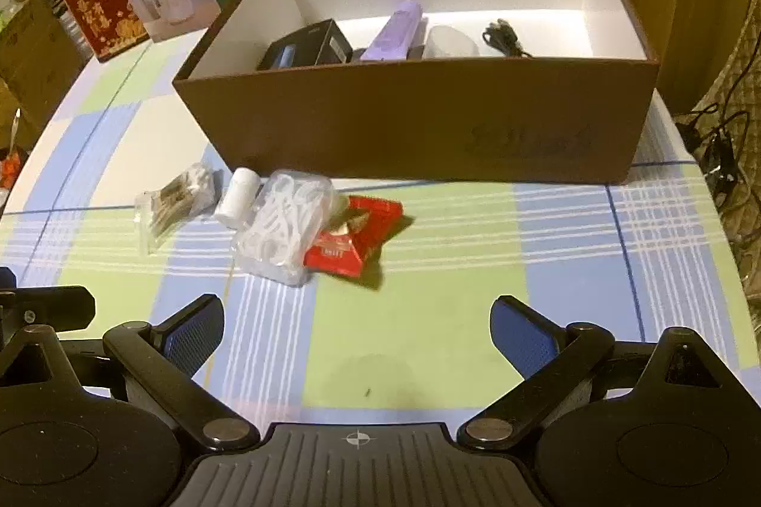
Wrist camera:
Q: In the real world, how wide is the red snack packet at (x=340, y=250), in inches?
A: 1.4 inches.
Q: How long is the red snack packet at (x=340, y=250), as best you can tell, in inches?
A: 2.6 inches.
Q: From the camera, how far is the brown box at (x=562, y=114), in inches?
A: 10.4 inches.
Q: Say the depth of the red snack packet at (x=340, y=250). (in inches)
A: 12.0 inches.
